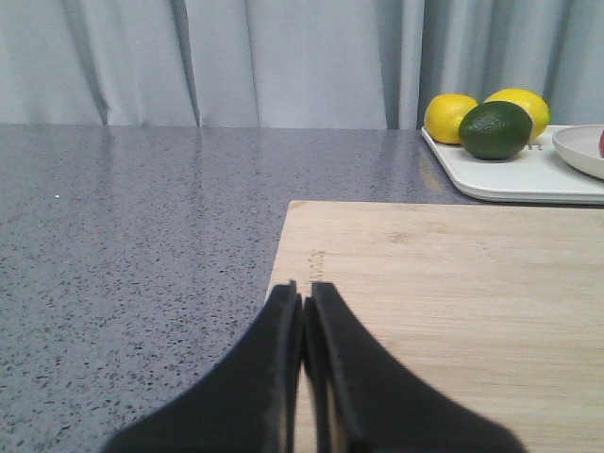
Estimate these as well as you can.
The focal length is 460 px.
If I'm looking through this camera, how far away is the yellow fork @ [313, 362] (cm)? not in this picture
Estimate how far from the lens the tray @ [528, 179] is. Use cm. 46.4cm
